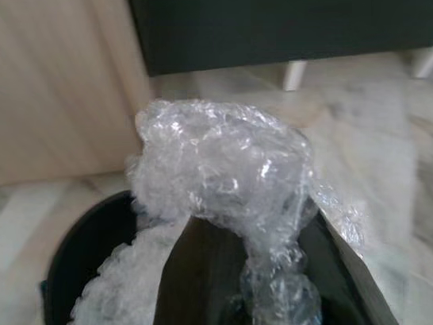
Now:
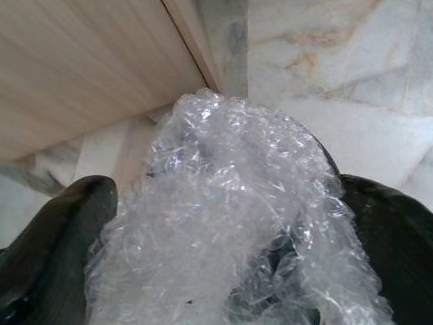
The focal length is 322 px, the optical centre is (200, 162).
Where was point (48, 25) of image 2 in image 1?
[17, 80]
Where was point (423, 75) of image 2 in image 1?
[330, 193]
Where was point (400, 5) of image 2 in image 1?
[318, 134]
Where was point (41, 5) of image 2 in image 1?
[16, 64]
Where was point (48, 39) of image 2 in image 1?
[13, 91]
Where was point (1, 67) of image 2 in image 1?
out of view
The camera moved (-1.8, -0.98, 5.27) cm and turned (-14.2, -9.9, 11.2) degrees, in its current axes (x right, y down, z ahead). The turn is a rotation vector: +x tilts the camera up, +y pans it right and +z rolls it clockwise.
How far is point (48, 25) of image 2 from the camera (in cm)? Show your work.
In image 1: (17, 80)
Lens distortion: small
Corrected for the turn = (17, 80) rotated by (14.2, 9.9, -11.2) degrees = (54, 33)
Shift in y = 33 − 25 = 8 px, too small to triangulate
Estimated depth ≈ 40.7 cm
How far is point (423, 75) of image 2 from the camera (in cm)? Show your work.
In image 1: (330, 193)
Lens distortion: small
Corrected for the turn = (330, 193) rotated by (14.2, 9.9, -11.2) degrees = (399, 77)
Shift in x = 399 − 423 = -24 px
Pixels from centre = 399 − 200 = 199 px
Depth = (focal length × move right − pixels from centre × move ahead) ÷ shift = (322 × (-1.8) − 199 × 5.27) ÷ (-24) = (-579.6 − 1048.73) ÷ (-24) = -1628.33 ÷ (-24) = 67.8 cm
